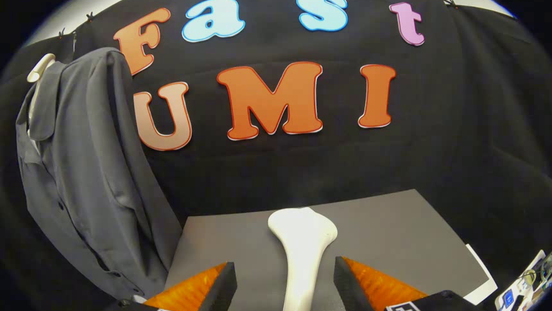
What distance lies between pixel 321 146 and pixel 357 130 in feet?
0.58

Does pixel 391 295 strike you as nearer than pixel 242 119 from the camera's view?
Yes

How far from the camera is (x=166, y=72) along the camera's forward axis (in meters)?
0.66

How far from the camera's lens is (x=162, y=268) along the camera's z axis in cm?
27.3

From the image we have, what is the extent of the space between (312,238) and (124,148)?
32.0cm

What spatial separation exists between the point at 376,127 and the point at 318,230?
2.251 ft

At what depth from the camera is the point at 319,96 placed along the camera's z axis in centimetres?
76.4

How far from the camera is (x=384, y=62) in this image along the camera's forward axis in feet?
2.26

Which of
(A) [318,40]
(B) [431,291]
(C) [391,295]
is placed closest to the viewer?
(C) [391,295]

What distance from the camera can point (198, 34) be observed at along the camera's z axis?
0.61 metres

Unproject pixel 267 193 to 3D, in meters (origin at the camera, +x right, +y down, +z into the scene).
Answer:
(-0.041, 0.198, 0.940)

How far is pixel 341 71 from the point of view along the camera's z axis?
71.7 centimetres

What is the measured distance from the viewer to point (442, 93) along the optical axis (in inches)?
28.52

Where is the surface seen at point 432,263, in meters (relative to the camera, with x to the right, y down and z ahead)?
(0.254, 0.192, 0.213)

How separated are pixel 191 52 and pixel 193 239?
2.385ft

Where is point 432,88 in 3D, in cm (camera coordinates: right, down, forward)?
(73.4, -39.3, 72.2)

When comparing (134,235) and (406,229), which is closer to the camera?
(134,235)

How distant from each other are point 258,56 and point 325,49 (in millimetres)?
251

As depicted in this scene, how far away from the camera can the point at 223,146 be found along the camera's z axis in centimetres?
82.8

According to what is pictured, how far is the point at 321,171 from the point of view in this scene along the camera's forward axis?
0.91 m

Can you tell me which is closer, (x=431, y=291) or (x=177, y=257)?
(x=431, y=291)

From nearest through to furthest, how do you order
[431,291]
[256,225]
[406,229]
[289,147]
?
[431,291] → [406,229] → [256,225] → [289,147]

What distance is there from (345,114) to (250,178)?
0.51 meters
